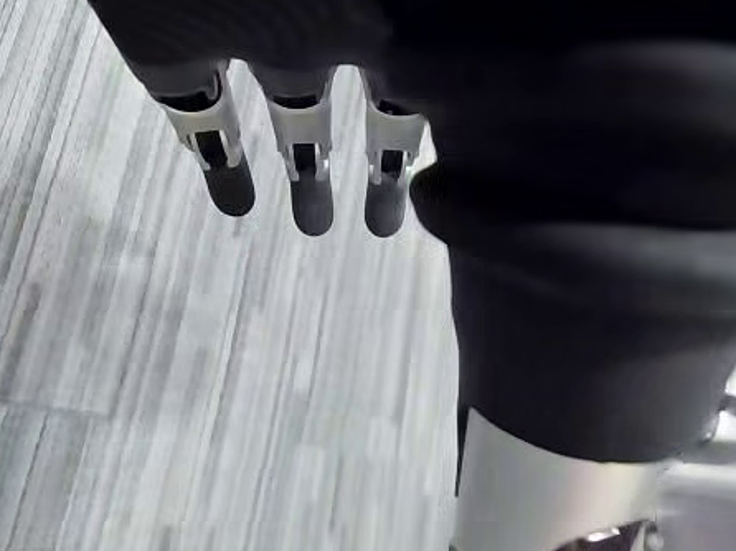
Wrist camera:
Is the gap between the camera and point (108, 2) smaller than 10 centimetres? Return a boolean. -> True
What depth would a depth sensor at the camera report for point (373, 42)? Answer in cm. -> 6.3 centimetres.
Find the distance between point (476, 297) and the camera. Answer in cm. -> 7.0 centimetres.
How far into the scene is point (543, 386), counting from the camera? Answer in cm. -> 6.9 centimetres.
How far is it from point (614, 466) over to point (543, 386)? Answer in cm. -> 1.8 centimetres.
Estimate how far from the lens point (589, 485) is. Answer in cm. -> 7.3 centimetres.
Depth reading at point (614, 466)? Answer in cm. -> 7.2 centimetres.
